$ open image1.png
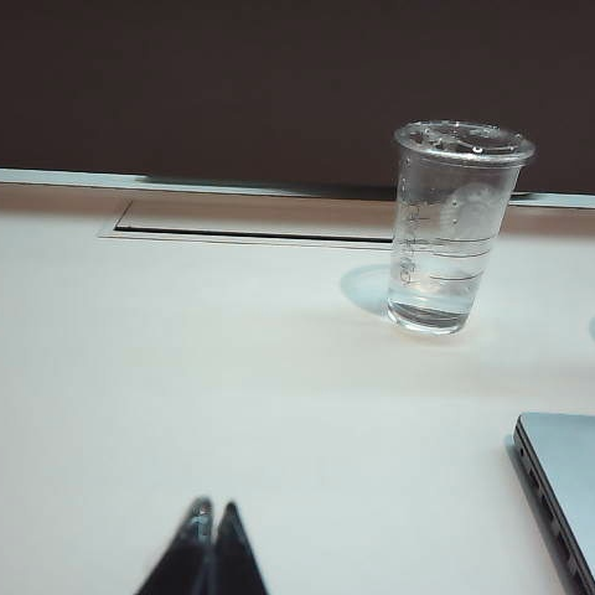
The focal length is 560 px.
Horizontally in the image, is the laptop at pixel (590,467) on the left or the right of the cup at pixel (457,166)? right
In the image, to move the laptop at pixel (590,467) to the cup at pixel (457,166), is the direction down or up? up
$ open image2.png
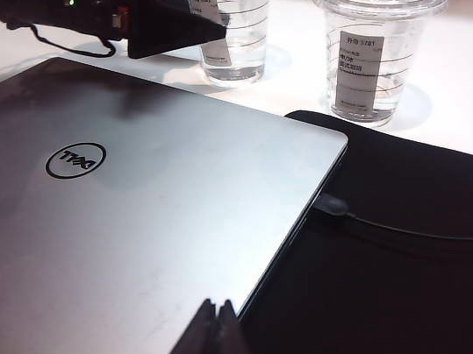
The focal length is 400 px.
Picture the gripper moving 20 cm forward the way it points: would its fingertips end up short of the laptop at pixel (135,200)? no
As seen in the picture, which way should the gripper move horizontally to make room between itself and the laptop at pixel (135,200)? right
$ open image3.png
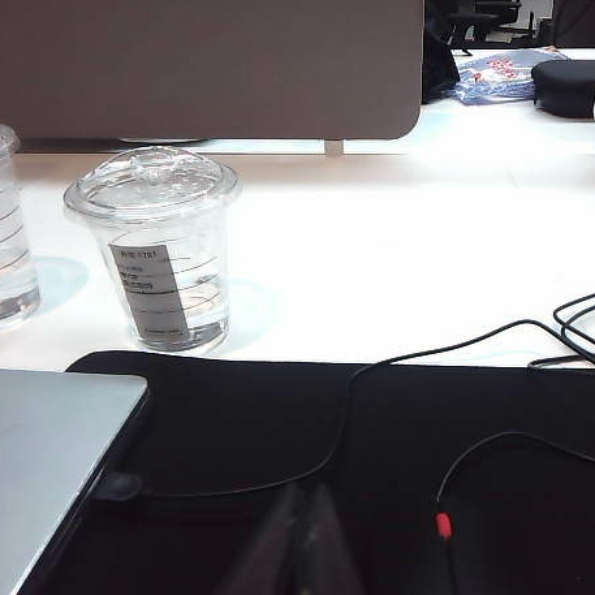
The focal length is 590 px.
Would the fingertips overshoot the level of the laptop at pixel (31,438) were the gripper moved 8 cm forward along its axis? no
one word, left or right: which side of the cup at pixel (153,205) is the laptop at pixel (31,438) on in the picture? left
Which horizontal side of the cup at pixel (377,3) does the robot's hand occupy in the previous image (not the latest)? left
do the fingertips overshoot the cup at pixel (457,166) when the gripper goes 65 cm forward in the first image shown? yes
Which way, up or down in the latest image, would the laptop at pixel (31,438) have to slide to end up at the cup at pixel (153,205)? up
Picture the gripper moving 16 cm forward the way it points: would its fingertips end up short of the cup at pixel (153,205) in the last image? yes
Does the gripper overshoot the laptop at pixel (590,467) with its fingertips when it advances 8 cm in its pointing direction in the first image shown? no
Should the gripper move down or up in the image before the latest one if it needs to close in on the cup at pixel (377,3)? up
